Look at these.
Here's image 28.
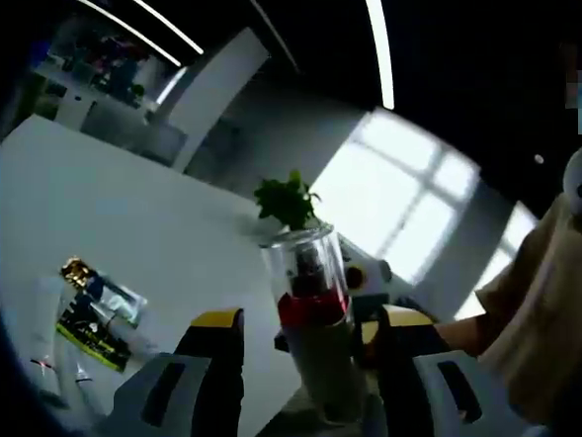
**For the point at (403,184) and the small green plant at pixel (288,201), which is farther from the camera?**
the point at (403,184)

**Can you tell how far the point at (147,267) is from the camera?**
0.37 m

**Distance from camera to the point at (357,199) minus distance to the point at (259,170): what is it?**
-0.48 m

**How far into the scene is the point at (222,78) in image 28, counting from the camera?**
2.18 m

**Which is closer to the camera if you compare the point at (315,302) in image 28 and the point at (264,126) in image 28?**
the point at (315,302) in image 28

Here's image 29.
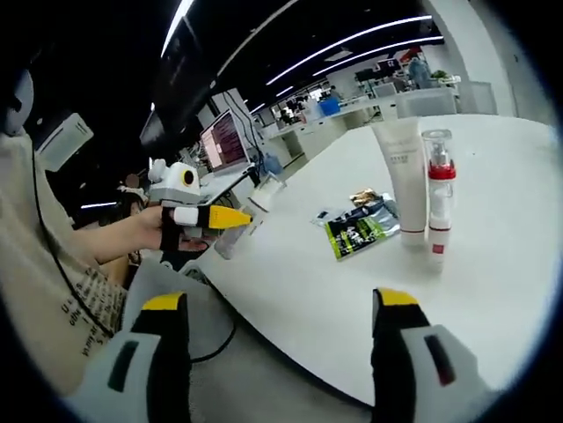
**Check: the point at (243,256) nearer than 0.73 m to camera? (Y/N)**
Y

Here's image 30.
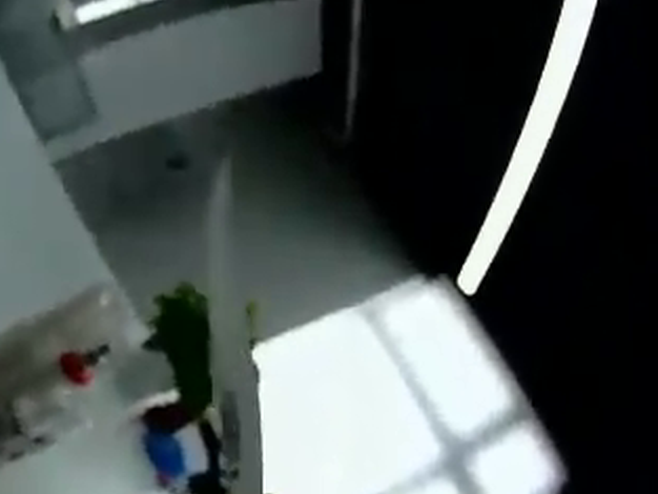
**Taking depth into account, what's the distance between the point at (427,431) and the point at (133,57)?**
2.86 m

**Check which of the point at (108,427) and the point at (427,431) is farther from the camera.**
the point at (427,431)

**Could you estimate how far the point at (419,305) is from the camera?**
2.94 m

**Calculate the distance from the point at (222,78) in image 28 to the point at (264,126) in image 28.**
1.00 m

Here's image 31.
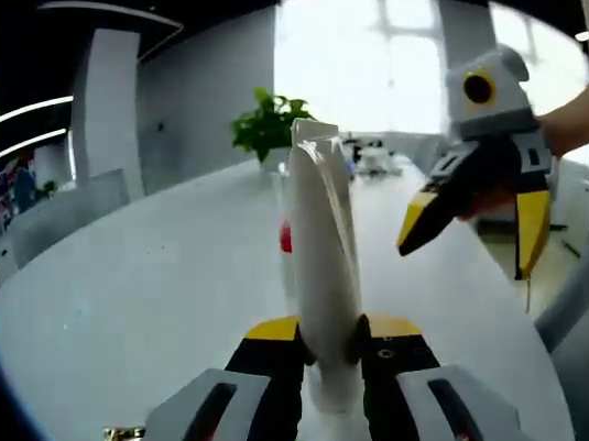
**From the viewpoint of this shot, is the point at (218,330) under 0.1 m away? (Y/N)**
N

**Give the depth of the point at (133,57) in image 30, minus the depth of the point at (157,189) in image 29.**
2.14 m

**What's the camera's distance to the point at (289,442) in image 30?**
2.33 m

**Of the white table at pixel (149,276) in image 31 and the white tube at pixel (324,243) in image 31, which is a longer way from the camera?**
the white table

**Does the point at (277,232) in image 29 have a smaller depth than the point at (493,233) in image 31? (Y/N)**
Y

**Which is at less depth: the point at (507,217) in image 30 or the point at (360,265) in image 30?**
the point at (507,217) in image 30

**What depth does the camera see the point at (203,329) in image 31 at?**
0.23 m

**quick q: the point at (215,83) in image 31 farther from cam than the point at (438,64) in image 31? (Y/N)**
Y

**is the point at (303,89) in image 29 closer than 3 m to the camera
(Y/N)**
N

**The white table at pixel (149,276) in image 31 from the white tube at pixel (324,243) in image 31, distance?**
0.36 m

